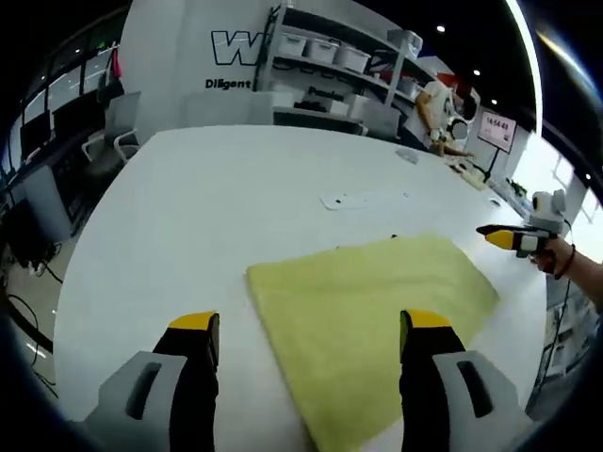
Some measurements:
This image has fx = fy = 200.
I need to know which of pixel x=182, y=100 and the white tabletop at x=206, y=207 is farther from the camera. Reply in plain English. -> Pixel x=182, y=100, it's more distant.
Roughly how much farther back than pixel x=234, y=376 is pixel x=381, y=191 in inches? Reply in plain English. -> Roughly 12.8in farther from the camera.
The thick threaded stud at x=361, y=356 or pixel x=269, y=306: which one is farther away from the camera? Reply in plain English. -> I can't find the thick threaded stud in this picture.
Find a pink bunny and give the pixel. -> I don't see a pink bunny.
